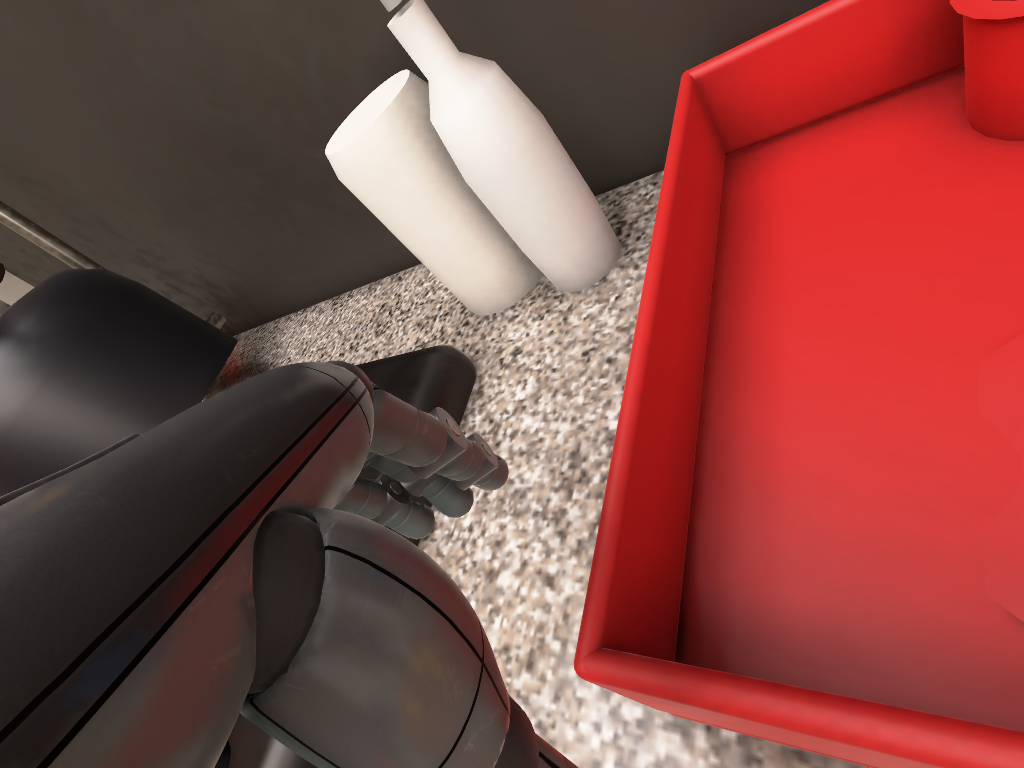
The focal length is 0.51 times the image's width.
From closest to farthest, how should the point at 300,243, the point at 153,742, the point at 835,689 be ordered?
the point at 153,742
the point at 835,689
the point at 300,243

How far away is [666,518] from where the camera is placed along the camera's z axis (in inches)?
10.16

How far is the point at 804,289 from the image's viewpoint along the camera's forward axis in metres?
0.319

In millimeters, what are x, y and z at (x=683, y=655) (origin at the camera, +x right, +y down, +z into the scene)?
(79, 125, 249)

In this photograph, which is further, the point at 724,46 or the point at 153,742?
the point at 724,46

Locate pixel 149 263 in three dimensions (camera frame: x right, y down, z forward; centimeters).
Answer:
(-60.1, -20.0, 89.9)

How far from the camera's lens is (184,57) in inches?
21.33

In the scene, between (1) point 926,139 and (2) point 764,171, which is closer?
(1) point 926,139

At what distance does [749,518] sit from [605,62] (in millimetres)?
374

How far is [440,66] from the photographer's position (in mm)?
362

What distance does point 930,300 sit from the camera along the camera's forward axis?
0.892 ft

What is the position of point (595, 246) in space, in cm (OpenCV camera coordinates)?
(6.9, -11.4, 45.0)

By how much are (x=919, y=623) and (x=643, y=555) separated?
10.4 cm

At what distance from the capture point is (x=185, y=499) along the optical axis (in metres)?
0.073

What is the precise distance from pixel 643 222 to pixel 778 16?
6.61 inches

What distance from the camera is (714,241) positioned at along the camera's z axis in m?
0.375

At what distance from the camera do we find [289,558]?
0.080 metres

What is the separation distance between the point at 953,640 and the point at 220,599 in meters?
0.246

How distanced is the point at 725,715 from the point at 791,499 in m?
0.122

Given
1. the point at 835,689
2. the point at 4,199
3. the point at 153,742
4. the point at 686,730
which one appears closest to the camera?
the point at 153,742

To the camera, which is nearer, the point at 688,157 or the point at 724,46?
the point at 688,157

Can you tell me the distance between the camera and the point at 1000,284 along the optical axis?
0.257 m
